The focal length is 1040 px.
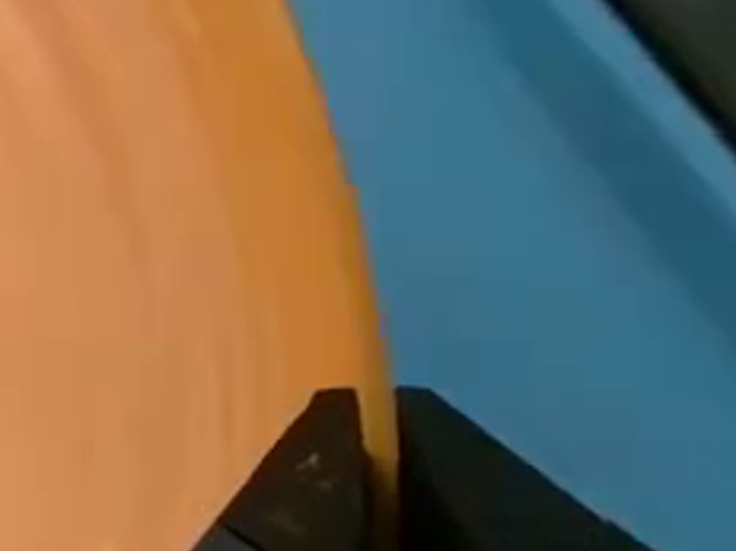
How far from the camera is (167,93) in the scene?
0.113m

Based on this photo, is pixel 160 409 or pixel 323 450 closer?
pixel 323 450

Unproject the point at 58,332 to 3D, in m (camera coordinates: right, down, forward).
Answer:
(-0.038, 0.007, 0.124)

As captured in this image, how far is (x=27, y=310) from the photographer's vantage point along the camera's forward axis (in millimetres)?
125

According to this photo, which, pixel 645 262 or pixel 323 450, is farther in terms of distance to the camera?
pixel 645 262

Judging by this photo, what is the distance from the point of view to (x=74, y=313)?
4.87 inches

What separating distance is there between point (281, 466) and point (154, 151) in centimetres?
4.8

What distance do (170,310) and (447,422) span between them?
4.1 cm

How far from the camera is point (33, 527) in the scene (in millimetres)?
129

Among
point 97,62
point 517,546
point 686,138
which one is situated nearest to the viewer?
point 517,546

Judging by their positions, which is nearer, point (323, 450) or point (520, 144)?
point (323, 450)

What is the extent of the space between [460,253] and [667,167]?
0.055 m

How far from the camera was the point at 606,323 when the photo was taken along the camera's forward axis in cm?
26.4

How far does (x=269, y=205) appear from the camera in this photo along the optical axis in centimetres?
11.1

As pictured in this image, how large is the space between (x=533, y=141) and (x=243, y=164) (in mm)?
177

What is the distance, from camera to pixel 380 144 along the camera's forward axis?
28.4cm

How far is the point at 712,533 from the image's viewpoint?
248 millimetres

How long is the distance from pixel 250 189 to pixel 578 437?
0.551ft

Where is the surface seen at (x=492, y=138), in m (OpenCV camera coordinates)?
(0.032, -0.036, 0.277)

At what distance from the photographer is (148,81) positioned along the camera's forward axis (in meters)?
0.114

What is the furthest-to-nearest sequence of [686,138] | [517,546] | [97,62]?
1. [686,138]
2. [97,62]
3. [517,546]

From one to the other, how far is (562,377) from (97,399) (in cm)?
16.1

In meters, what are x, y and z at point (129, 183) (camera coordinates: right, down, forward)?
(-0.028, -0.011, 0.119)
